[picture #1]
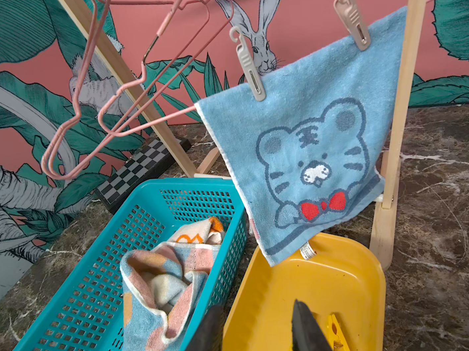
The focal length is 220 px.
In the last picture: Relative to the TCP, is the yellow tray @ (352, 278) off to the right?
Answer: Yes
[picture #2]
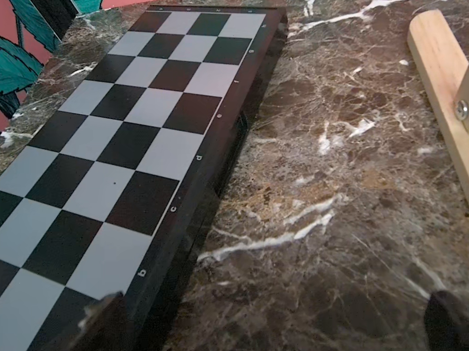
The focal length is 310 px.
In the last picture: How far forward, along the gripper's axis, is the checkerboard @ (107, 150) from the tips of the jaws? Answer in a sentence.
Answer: The checkerboard @ (107, 150) is 11.1 cm ahead.
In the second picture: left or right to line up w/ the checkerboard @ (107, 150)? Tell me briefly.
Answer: The checkerboard @ (107, 150)? left.
